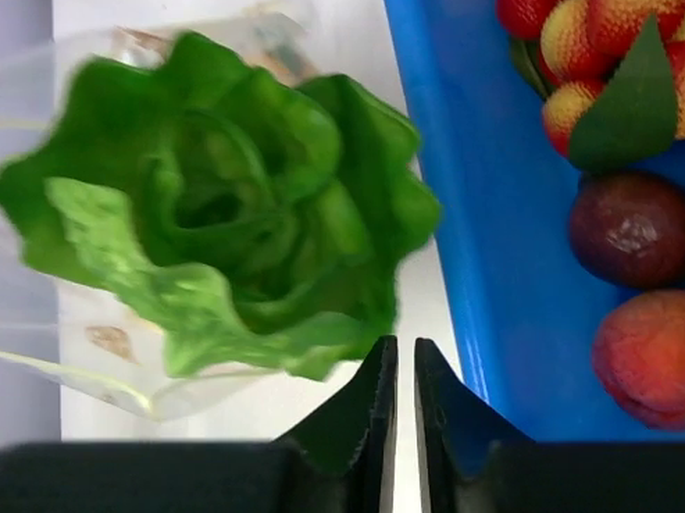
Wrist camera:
**If you stood beside the camera facing the same way as the lens, which side is the dark plum on, left or right?
A) right
B) left**
A)

**Scanning the photo from left to right, which object comes up first: the dark plum or the lettuce?
A) the lettuce
B) the dark plum**
A)

